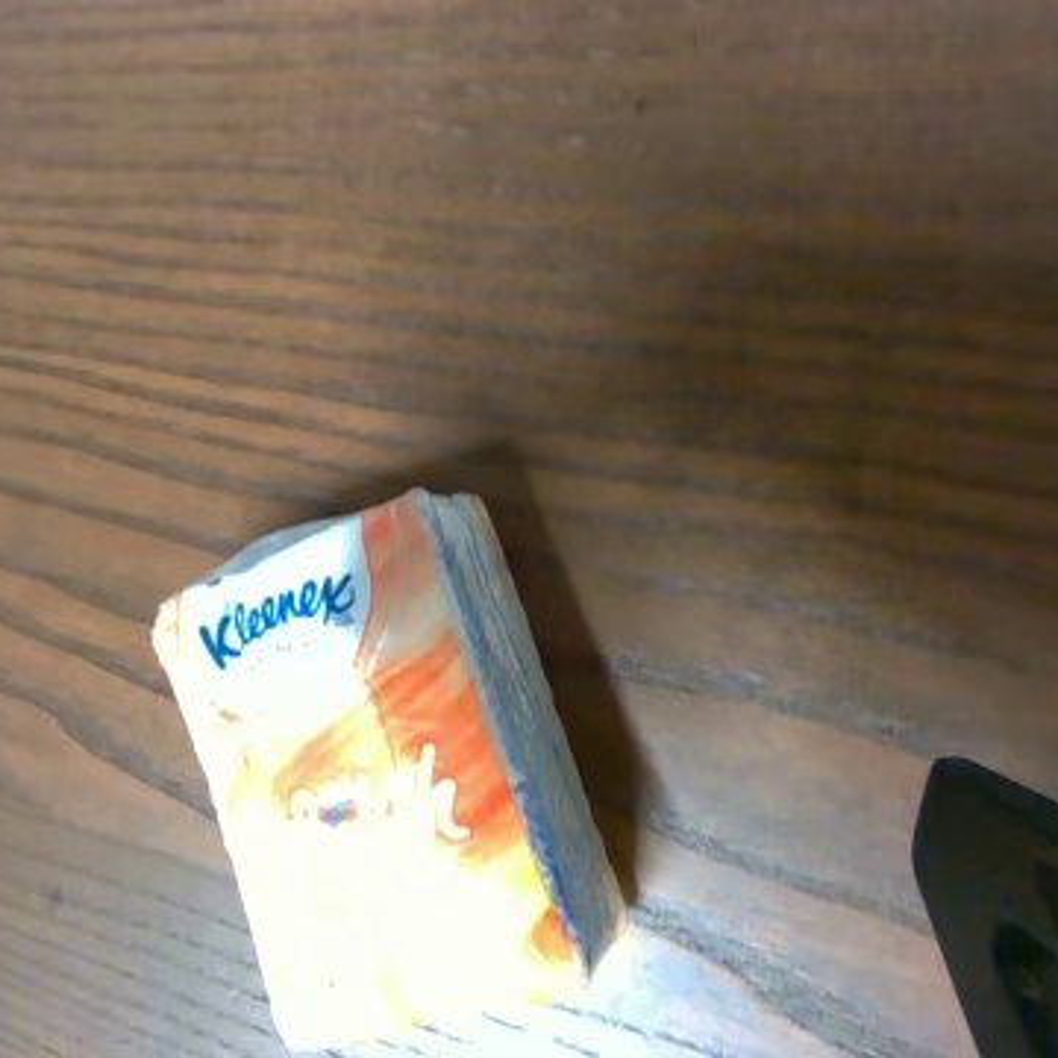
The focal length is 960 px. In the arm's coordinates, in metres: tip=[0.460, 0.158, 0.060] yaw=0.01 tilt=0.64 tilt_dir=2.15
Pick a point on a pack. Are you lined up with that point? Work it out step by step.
Pack: at (398, 768)
Where the gripper would land if lowered straight down: (507, 804)
Gap right in the image ~ -0.015 m
Gap up in the image ~ 0.004 m
Image right, in the arm's axes = (cos(yaw), sin(yaw)) = (cos(0.01), sin(0.01)) = (1.000, 0.010)
Image up, in the arm's axes = (-sin(yaw), cos(yaw)) = (-0.010, 1.000)
Move = gap right * image right + gap up * image up = -0.015 * (1.000, 0.010) + 0.004 * (-0.010, 1.000) = (-0.015, 0.004) m
Goal = tip + move = (0.460, 0.158) + (-0.015, 0.004) = (0.445, 0.162) m
Length of the move = sqrt((-0.015)**2 + 0.004**2) = 0.016 m
Lined up (within 0.02 m)? 0.016 < 0.02, so yes
